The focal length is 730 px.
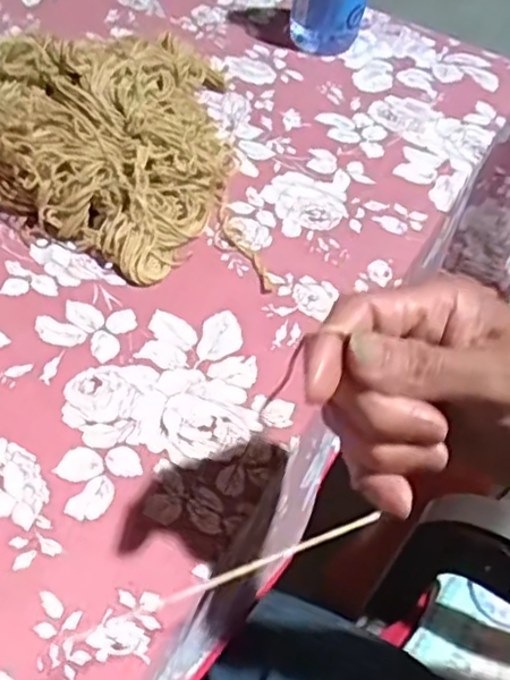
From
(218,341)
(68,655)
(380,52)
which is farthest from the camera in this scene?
(380,52)

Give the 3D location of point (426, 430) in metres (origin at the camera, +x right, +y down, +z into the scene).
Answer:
(0.065, 0.034, 0.278)

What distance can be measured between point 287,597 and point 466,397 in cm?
43.0

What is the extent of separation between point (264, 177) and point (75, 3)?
0.30m

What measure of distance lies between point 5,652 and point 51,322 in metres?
0.20

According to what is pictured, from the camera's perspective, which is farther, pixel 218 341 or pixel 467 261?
pixel 467 261

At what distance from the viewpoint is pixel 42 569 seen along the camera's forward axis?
1.219 ft

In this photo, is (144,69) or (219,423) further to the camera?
(144,69)

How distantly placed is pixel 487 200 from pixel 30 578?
60.4 centimetres

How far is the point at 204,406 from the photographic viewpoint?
1.439 ft

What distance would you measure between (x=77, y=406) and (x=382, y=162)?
31.8 cm

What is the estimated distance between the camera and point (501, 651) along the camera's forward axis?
638 mm

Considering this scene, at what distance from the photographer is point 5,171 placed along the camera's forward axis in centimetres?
51.0

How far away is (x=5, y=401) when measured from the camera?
0.43 m

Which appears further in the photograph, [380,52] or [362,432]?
[380,52]

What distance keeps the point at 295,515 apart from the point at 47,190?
0.31 m

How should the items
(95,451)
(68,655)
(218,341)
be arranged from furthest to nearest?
(218,341), (95,451), (68,655)

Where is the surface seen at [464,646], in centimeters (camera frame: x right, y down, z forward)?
(18.6, 27.3, 64.5)

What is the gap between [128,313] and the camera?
0.48 metres

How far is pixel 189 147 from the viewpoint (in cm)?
52.1

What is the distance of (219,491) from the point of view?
0.41 m

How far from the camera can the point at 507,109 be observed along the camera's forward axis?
67.3 cm

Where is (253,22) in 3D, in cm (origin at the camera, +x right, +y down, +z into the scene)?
(-0.2, -30.1, 70.1)
